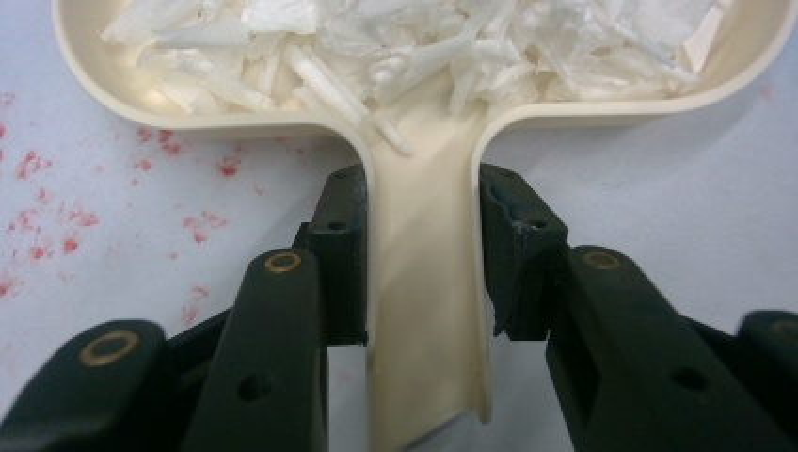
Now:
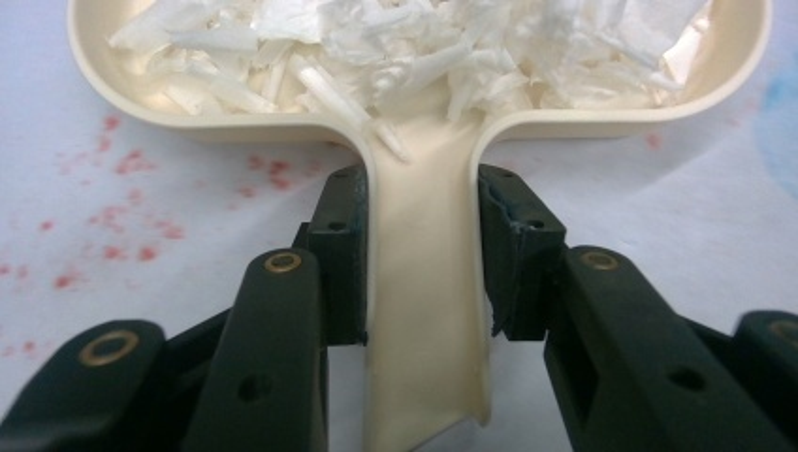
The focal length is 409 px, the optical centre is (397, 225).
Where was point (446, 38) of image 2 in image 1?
moved
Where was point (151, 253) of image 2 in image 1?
[74, 243]
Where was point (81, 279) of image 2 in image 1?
[19, 283]
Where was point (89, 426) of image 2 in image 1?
on the gripper
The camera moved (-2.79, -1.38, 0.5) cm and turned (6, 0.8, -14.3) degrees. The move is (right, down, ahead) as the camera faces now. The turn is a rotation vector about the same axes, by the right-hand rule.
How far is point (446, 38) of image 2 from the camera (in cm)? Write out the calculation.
Match in image 1: it moved, so can't triangulate
Estimated depth ≈ 9.6 cm
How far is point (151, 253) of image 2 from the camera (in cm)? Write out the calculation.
Match in image 1: (74, 243)
Lens distortion: small
Corrected for the turn = (74, 243) rotated by (-6, -0.8, 14.3) degrees = (65, 204)
Disparity in x = 65 − 151 = -86 px
Pixels from centre = 65 − 397 = -332 px
Depth = (focal length × move right − pixels from centre × move ahead) ÷ disparity = (409 × (-2.79) − (-332) × 0.5) ÷ (-86) = (-1141.11 − (-166)) ÷ (-86) = -975.11 ÷ (-86) = 11.3 cm
